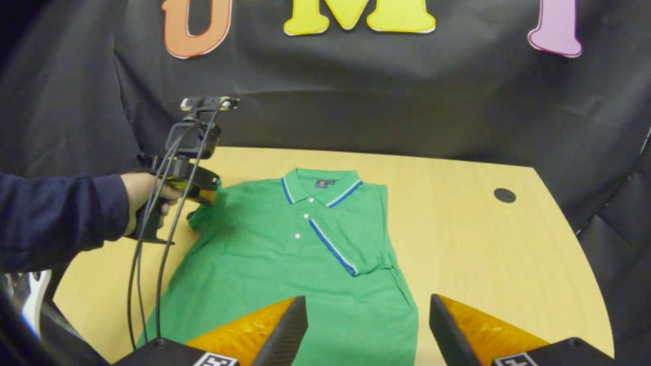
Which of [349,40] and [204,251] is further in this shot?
[349,40]

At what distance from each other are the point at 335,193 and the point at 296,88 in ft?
1.042

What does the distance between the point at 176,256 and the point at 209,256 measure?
0.266 feet

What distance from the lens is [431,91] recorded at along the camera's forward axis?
21.05 inches

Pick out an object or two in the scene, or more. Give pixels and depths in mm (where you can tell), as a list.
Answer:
- dark sleeve (47, 218)
- shirt (300, 279): 377 mm

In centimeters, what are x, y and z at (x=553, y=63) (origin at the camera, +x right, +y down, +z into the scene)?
(50.4, -32.7, 36.7)

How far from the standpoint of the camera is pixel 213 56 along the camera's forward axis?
2.020 ft

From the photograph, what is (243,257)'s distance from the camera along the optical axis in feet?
1.384

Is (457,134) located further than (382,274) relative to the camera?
Yes

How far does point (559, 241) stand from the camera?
0.346 m

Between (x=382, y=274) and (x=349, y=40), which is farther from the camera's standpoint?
(x=349, y=40)

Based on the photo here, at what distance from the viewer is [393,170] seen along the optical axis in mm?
613

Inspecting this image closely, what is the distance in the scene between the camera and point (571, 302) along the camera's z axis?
0.770 ft

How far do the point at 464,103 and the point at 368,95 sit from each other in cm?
22.9

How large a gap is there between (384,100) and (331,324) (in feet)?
1.763

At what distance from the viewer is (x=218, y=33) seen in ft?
1.878

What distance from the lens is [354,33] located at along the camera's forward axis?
50.1 centimetres

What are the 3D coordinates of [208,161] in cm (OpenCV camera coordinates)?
(-35.7, -7.4, 74.0)
